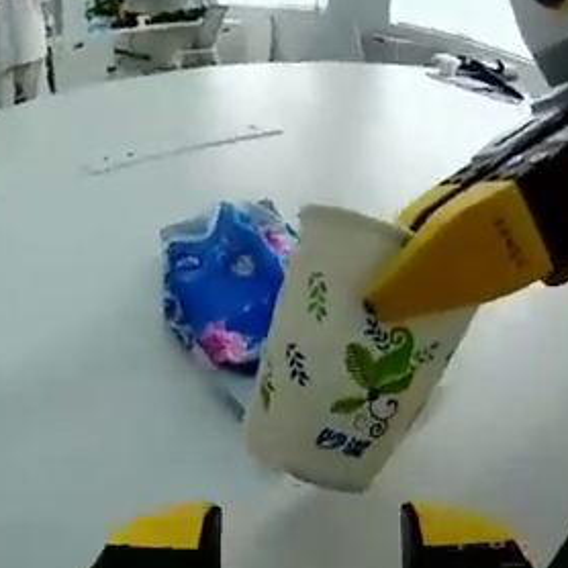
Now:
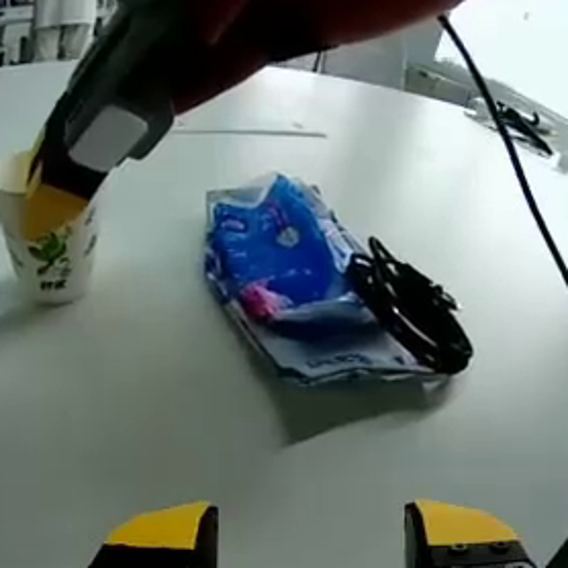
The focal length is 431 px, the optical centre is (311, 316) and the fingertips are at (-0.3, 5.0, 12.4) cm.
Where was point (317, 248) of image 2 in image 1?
[272, 274]
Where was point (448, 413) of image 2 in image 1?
[442, 408]
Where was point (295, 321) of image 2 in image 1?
[256, 360]
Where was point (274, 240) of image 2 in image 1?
[230, 271]
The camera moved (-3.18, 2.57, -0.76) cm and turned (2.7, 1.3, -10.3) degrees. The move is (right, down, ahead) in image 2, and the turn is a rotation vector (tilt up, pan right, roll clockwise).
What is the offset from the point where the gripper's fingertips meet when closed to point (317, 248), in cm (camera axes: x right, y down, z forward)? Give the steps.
In image 1: (272, 274)
Lens distortion: small
Without the rotation = (272, 274) rotated by (-2.7, -1.3, 10.3) degrees = (269, 287)
Disparity in x = 269 − 317 = -48 px
Pixels from centre = 269 − 311 = -42 px
Depth = (focal length × move right − pixels from centre × move ahead) ÷ disparity = (431 × (-3.18) − (-42) × (-0.76)) ÷ (-48) = (-1370.58 − 31.92) ÷ (-48) = -1402.5 ÷ (-48) = 29.2 cm
Right of the camera = (x − centre x) × depth ÷ focal length = (317 − 311) × 29.2 ÷ 431 = 0.4 cm
Down from the camera = (y − centre y) × depth ÷ focal length = (248 − 316) × 29.2 ÷ 431 = -4.6 cm
From the fingertips = (right, down, depth) − fingertips = (0.4, -4.6, 29.2) − (-0.3, 5.0, 12.4) = (0.7, -9.6, 16.8) cm
Between the fingers? no
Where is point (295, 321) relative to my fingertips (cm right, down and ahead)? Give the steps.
In image 1: (256, 360)
Lens distortion: small
Without the rotation = (256, 360) rotated by (-2.7, -1.3, 10.3) degrees = (237, 369)
Disparity in x = 237 − 295 = -58 px
Pixels from centre = 237 − 311 = -74 px
Depth = (focal length × move right − pixels from centre × move ahead) ÷ disparity = (431 × (-3.18) − (-74) × (-0.76)) ÷ (-58) = (-1370.58 − 56.24) ÷ (-58) = -1426.82 ÷ (-58) = 24.6 cm
Right of the camera = (x − centre x) × depth ÷ focal length = (295 − 311) × 24.6 ÷ 431 = -0.9 cm
Down from the camera = (y − centre y) × depth ÷ focal length = (321 − 316) × 24.6 ÷ 431 = 0.3 cm
From the fingertips = (right, down, depth) − fingertips = (-0.9, 0.3, 24.6) − (-0.3, 5.0, 12.4) = (-0.6, -4.7, 12.2) cm
Between the fingers? no
